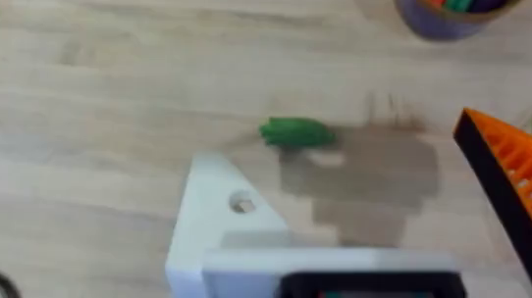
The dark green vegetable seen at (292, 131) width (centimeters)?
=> ~4.4 centimeters
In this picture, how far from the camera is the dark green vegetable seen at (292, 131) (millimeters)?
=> ~454 millimeters
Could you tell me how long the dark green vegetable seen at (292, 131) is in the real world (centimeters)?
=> ~9.9 centimeters
